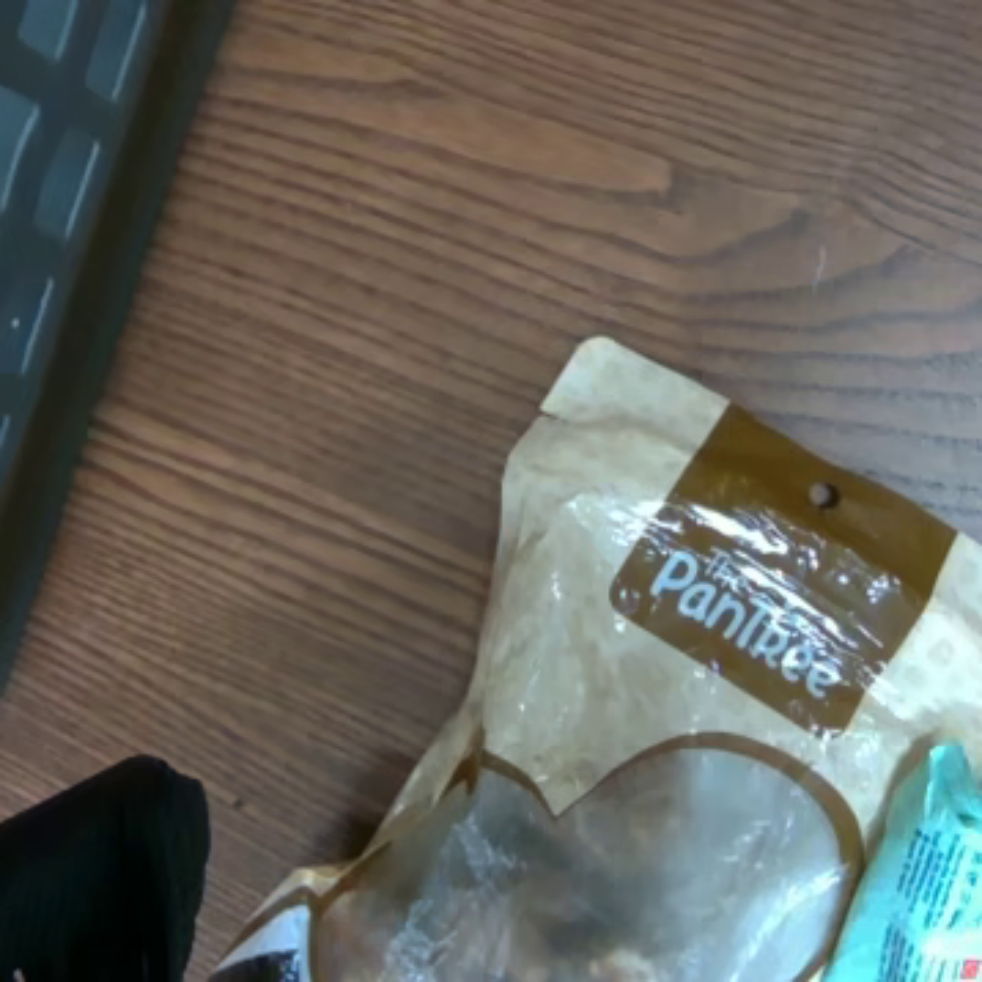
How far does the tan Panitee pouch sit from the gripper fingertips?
13cm

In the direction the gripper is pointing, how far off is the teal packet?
7cm

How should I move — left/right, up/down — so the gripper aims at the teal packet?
8cm to the right, 11cm down

